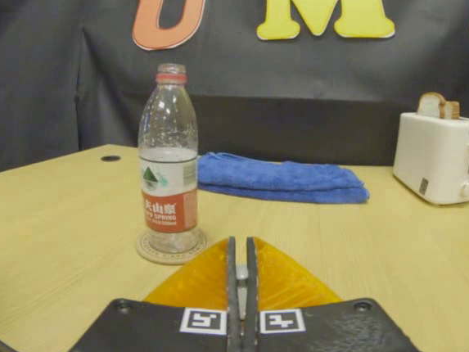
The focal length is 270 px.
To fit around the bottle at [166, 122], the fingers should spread 5.6 centimetres.
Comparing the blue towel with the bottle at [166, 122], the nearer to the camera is the bottle.
